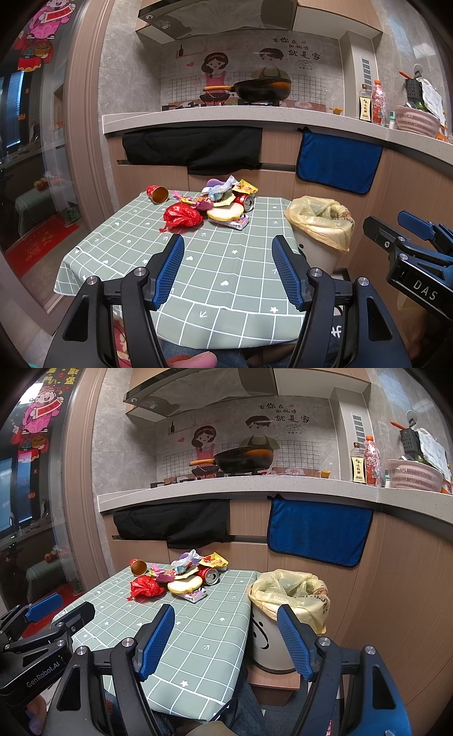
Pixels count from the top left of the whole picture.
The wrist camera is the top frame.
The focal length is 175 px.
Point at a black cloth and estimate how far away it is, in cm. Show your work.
Pixel: (195, 149)
Opposite edges: (191, 127), (192, 175)
Size in pixels = √((192 − 191)² + (175 − 127)²) = 48 px
Physical size ≈ 19.6 cm
Distance = focal length × physical size ÷ size in pixels = 175 × 19.6 ÷ 48 = 71.5 cm
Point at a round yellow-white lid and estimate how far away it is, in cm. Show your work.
Pixel: (225, 211)
Opposite edges: (208, 218), (243, 209)
Size in pixels = √((243 − 208)² + (218 − 209)²) = 36 px
Physical size ≈ 10.4 cm
Distance = focal length × physical size ÷ size in pixels = 175 × 10.4 ÷ 36 = 50.6 cm
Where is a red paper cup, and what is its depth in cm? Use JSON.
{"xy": [157, 193], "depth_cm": 61.8}
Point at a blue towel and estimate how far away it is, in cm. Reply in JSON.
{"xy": [337, 163], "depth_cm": 56.1}
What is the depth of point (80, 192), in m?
0.65
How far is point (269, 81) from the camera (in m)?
0.65
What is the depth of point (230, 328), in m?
0.21
